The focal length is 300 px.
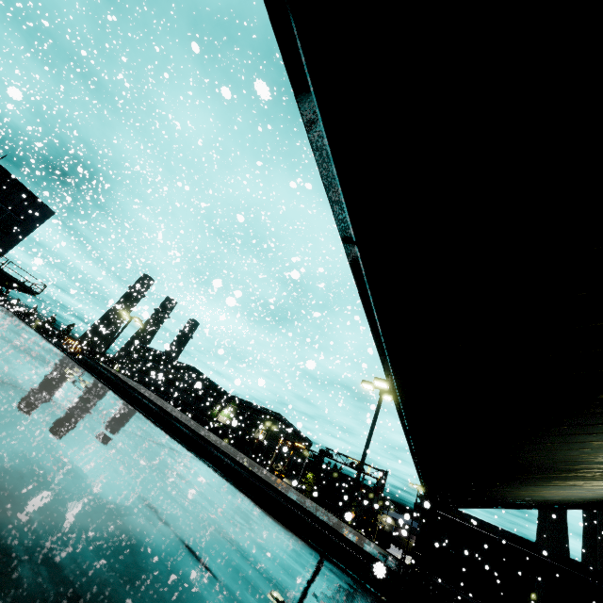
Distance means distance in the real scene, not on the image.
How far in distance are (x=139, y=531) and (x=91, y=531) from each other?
22 cm

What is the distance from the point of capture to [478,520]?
151ft

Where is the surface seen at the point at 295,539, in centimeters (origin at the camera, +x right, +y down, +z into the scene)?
(-5, 192, 243)

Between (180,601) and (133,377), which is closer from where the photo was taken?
(180,601)

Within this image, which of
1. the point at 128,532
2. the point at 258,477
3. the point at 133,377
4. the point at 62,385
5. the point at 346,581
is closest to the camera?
the point at 128,532

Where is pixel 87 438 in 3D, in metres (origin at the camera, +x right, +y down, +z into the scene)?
(-1.25, 0.80, 1.76)

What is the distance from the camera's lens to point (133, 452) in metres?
2.05

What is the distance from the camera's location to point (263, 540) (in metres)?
1.90

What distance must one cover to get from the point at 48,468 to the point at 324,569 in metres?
1.91

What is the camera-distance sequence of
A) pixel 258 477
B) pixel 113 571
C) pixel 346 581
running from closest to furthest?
pixel 113 571 < pixel 346 581 < pixel 258 477

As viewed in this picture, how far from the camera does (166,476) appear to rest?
1.98 m

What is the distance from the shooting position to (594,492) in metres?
8.34

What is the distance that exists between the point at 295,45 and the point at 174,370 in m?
76.4

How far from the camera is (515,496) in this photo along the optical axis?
938cm

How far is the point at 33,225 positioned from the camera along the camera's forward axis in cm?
2800

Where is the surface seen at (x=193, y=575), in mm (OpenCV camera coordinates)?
(-375, 951, 1048)

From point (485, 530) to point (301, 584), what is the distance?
62.0 m

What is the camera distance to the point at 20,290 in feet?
91.6

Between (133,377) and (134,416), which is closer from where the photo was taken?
(134,416)

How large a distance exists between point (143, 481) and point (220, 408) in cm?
8271

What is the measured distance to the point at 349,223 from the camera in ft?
6.27

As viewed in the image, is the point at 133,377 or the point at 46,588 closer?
the point at 46,588

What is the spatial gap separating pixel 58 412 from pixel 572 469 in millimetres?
9097
